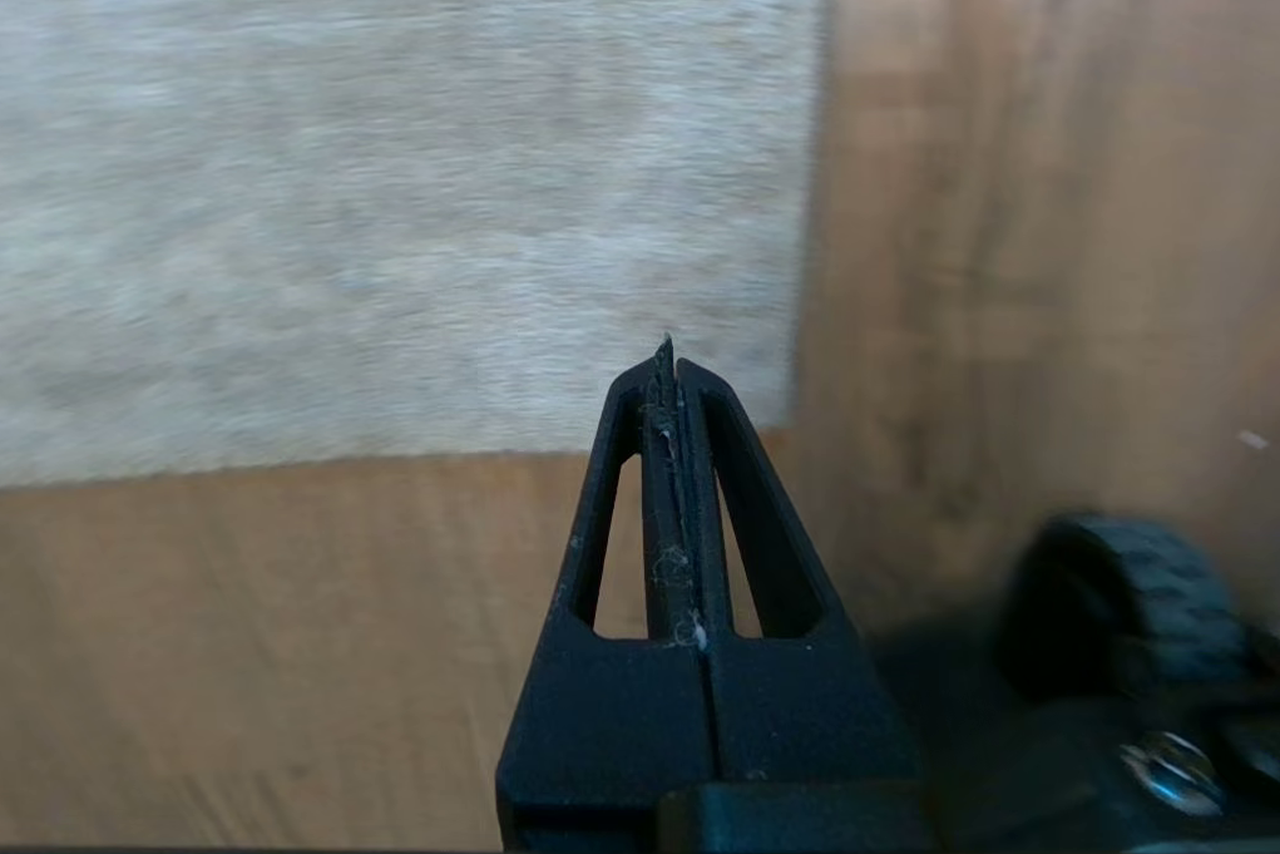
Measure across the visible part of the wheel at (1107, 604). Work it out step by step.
Actual size ≈ 15.1 cm
Endpoints: (1004, 610), (1230, 598)
Size in pixels = √((1230 − 1004)² + (610 − 598)²) = 226 px
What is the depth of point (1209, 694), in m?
0.403
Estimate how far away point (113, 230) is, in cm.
42.2
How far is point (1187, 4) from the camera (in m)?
0.398
